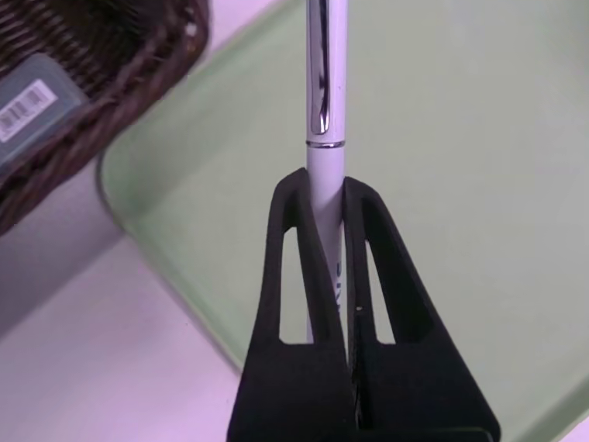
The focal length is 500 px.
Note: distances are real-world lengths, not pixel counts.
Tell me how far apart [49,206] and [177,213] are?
7.1cm

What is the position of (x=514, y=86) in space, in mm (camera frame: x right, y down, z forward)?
(121, -74, 274)

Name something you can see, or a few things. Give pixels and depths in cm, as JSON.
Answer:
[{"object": "green tray", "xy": [527, 160], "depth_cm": 27.2}, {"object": "barcode", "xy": [22, 111], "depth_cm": 24.1}, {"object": "white pen", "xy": [325, 43], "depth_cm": 9.6}]

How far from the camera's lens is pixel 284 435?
5.9cm

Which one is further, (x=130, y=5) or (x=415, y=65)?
(x=415, y=65)

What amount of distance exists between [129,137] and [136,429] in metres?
0.155

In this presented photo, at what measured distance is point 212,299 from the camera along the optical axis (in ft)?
0.874

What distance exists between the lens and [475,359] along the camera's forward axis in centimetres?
26.7

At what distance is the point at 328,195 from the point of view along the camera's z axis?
104mm

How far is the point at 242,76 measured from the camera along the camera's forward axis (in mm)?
272

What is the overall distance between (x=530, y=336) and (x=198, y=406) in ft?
0.592

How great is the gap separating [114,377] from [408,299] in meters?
0.229

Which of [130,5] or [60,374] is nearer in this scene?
[130,5]

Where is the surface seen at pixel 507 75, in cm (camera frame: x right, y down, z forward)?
(11.7, -8.0, 27.4)

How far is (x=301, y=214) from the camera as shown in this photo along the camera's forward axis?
10.0 cm

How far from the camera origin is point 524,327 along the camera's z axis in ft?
0.879

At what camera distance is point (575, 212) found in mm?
271
